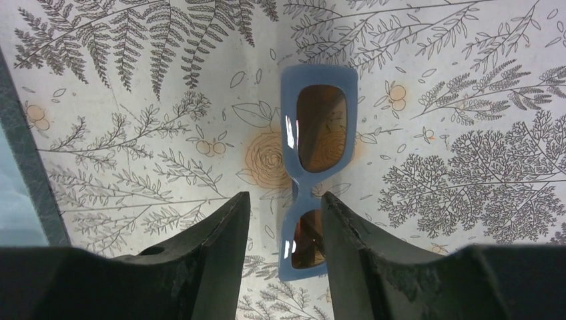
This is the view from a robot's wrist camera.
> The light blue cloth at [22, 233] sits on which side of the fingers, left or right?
left
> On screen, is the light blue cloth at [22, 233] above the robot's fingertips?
no
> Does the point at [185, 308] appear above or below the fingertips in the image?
below
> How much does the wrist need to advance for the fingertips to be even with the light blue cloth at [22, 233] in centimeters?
1.3
